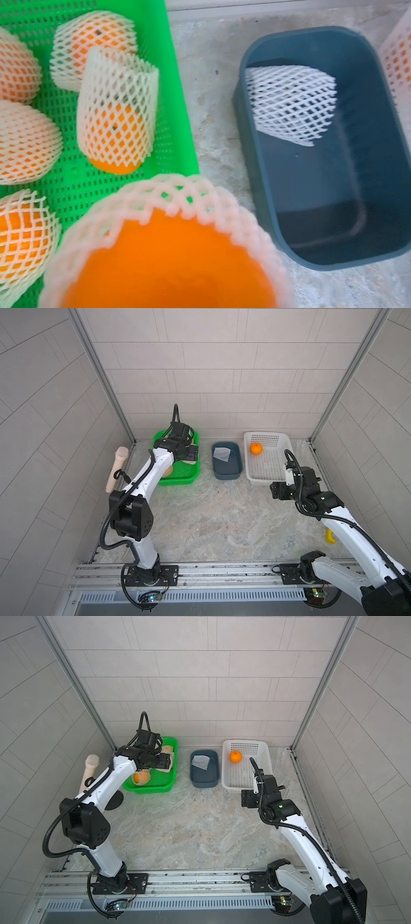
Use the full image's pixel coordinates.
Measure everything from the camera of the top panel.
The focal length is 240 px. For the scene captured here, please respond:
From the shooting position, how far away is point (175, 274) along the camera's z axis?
0.070 metres

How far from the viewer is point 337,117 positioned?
1.163ft

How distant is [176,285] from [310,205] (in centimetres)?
29.1

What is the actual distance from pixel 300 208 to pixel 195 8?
0.303 metres

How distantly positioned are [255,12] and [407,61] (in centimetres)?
19.5

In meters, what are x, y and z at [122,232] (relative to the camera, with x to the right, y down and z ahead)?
(-0.026, 0.023, 0.072)

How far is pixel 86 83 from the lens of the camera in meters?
0.217

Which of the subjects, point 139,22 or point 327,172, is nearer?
point 139,22

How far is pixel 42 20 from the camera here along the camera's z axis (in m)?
0.269

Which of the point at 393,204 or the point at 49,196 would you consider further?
the point at 393,204

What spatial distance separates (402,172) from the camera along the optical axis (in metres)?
0.292

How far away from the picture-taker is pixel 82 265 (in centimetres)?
6.6

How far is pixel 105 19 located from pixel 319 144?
0.295 metres

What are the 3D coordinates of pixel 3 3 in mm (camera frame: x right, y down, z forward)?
(-215, -149, 241)

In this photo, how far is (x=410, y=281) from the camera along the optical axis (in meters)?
0.326

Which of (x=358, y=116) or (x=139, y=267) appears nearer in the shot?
(x=139, y=267)

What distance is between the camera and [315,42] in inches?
12.52
